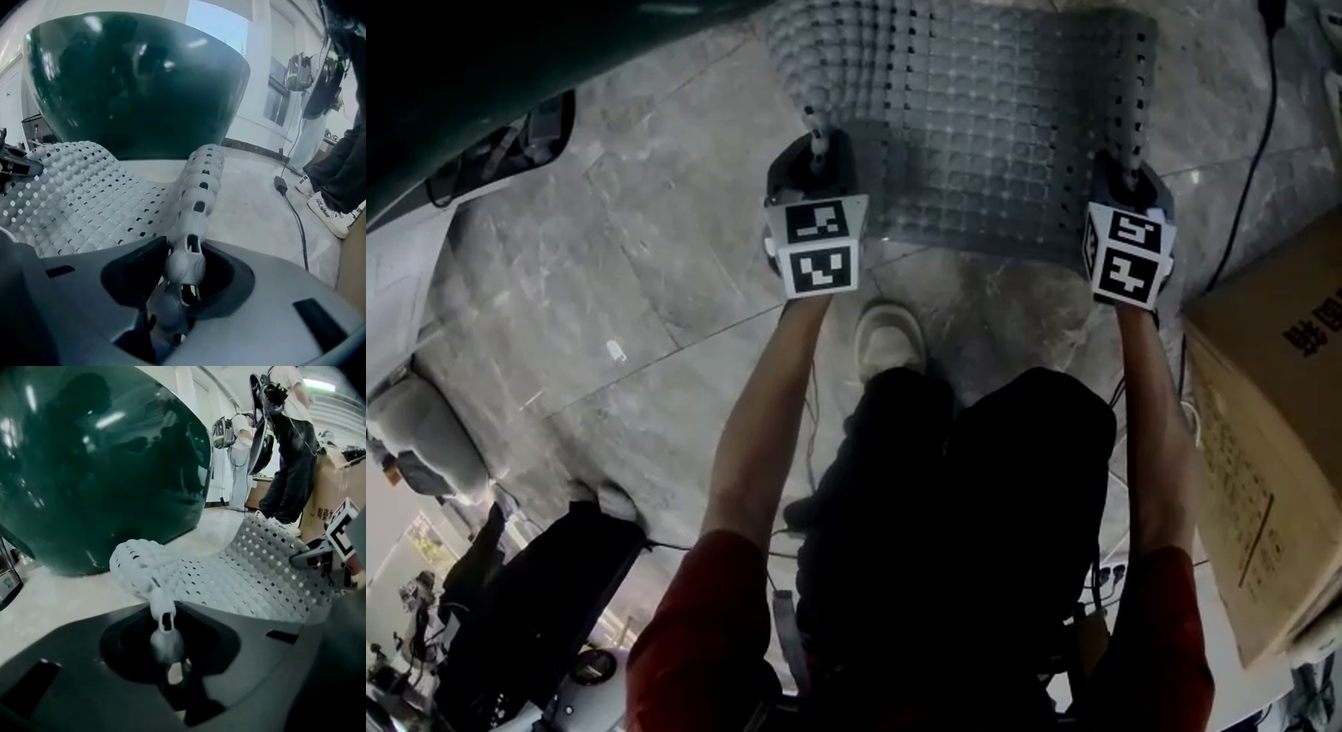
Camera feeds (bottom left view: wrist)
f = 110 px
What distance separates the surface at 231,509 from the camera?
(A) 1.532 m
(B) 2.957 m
A
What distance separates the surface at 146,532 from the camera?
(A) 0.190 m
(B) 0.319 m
B
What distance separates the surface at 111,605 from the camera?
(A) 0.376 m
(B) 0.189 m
B
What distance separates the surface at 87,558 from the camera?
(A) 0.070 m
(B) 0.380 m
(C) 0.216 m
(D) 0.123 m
C
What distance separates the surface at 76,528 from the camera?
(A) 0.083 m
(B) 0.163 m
B
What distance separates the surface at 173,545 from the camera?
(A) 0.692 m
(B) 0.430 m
B
